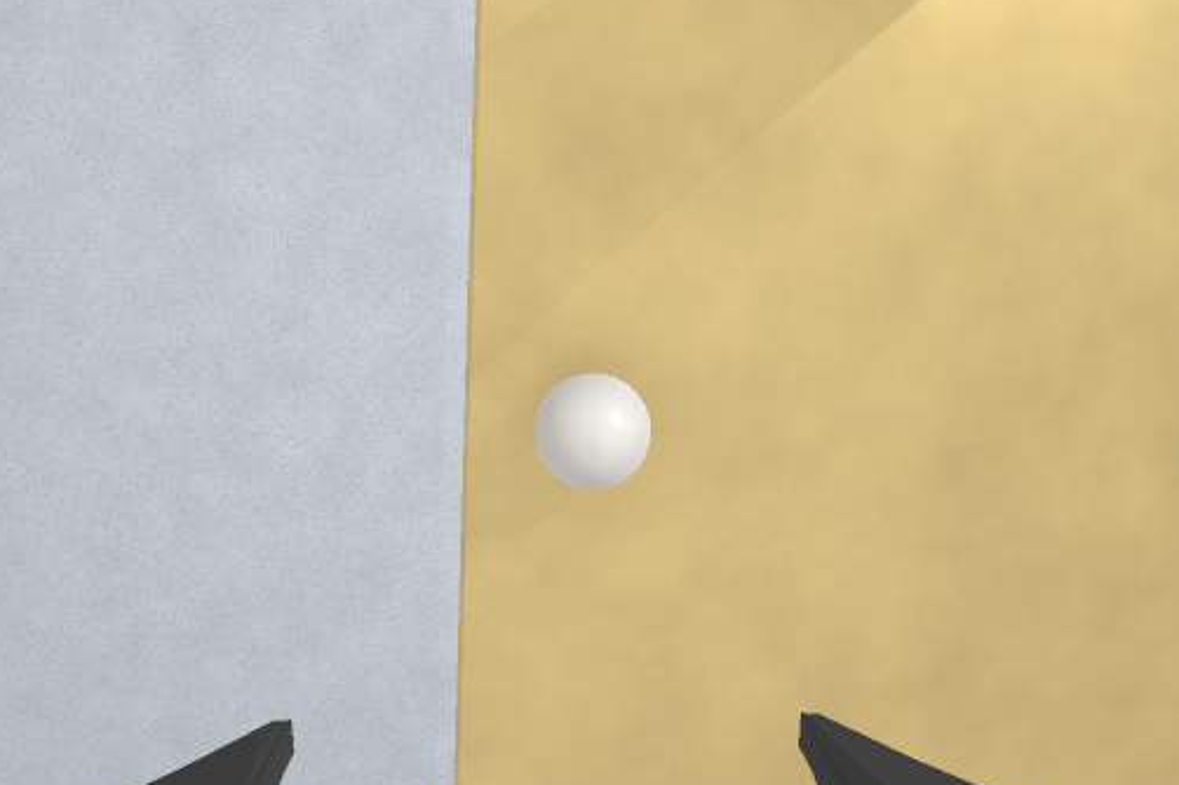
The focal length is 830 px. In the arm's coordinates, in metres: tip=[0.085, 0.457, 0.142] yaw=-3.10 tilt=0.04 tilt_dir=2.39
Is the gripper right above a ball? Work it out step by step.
Ball: at (593, 431)
Spot straight below the gripper: (527, 494)
Offset right in the picture ≈ 0.020 m
Offset up in the picture ≈ 0.033 m
Picture right, in the arm's axes = (cos(yaw), sin(yaw)) = (cos(-3.10), sin(-3.10)) = (-0.999, -0.042)
Picture up, in the arm's axes = (-sin(yaw), cos(yaw)) = (0.042, -0.999)
Move = offset right × picture right + offset up × picture up = 0.020 × (-0.999, -0.042) + 0.033 × (0.042, -0.999) = (-0.019, -0.034) m
Goal = tip + move = (0.085, 0.457) + (-0.019, -0.034) = (0.066, 0.423) m
Distance to move = √((-0.019)² + (-0.034)²) = 0.039 m
Lined up (within 0.02 m)? 0.039 ≥ 0.02, so no
